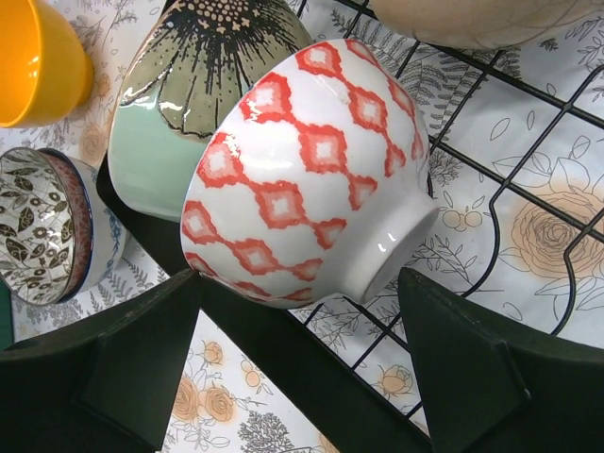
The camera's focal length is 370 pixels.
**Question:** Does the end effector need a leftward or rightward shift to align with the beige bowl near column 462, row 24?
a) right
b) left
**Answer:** a)

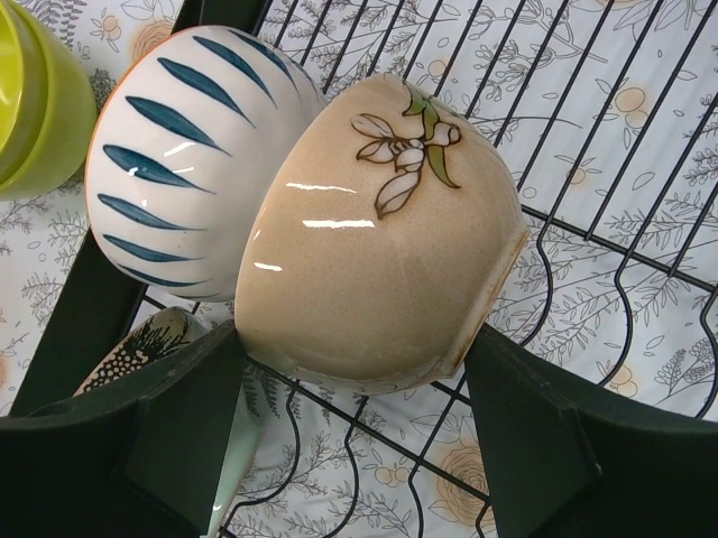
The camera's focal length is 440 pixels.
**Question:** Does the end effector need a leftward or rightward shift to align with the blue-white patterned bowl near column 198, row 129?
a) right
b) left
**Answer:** b)

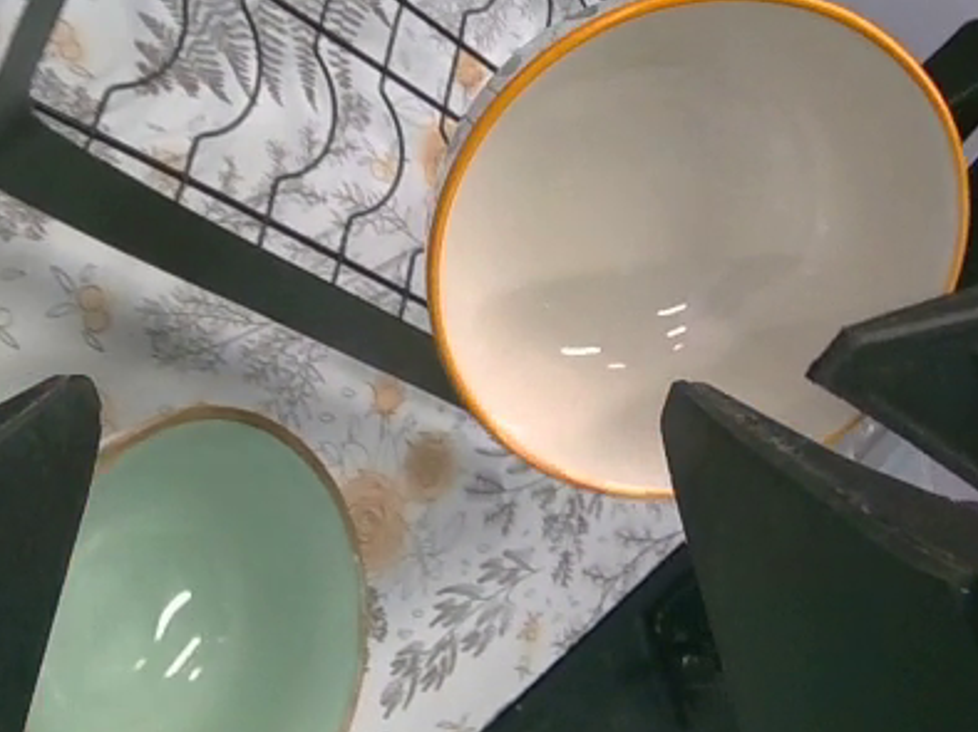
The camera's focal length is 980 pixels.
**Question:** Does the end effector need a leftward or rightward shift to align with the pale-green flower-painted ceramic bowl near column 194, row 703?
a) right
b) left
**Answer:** b)

